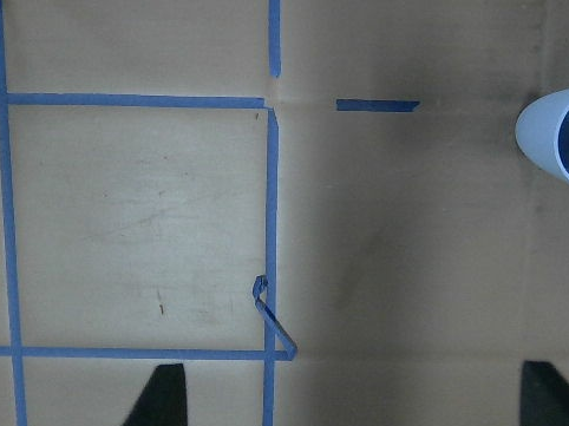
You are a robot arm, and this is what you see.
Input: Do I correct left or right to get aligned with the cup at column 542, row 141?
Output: right
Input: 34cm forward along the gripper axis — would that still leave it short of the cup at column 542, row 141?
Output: no
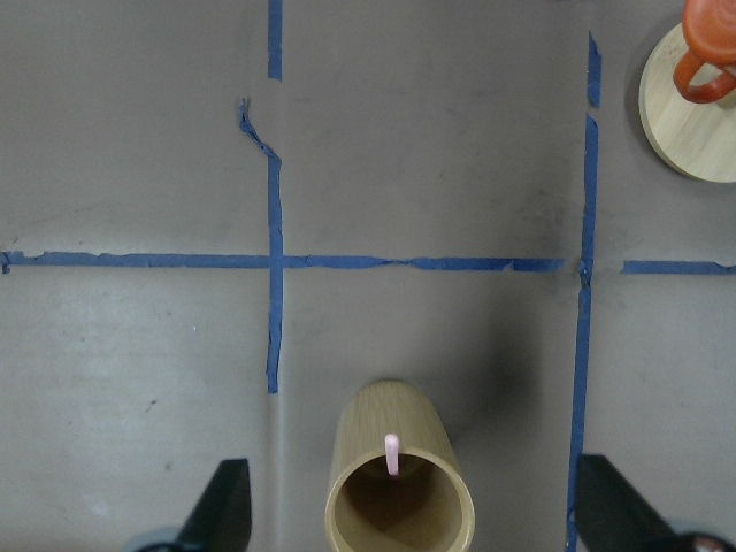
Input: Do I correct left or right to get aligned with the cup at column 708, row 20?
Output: right
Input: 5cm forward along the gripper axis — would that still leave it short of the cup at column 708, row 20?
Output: yes
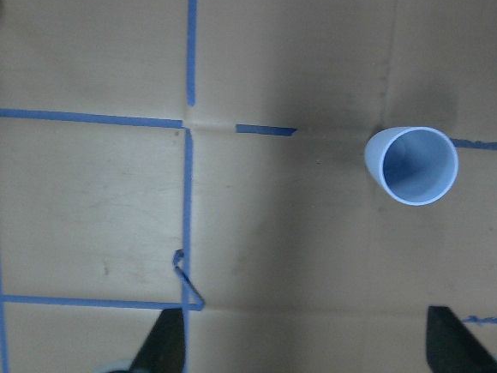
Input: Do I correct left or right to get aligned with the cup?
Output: right
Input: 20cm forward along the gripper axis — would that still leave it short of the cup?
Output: yes
